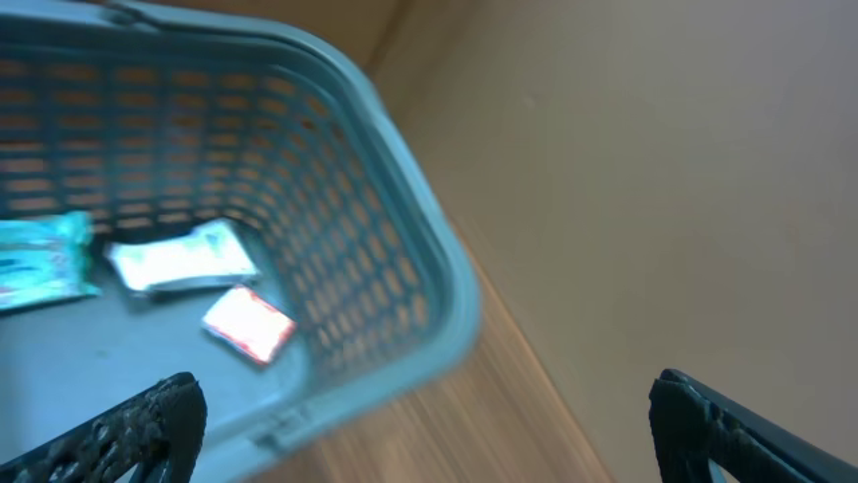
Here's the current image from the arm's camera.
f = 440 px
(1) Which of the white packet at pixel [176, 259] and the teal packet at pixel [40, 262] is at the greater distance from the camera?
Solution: The white packet.
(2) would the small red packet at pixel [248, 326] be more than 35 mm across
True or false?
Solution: True.
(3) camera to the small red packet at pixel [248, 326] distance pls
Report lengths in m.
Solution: 0.443 m.
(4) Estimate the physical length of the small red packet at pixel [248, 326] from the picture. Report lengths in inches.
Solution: 3.1 in.
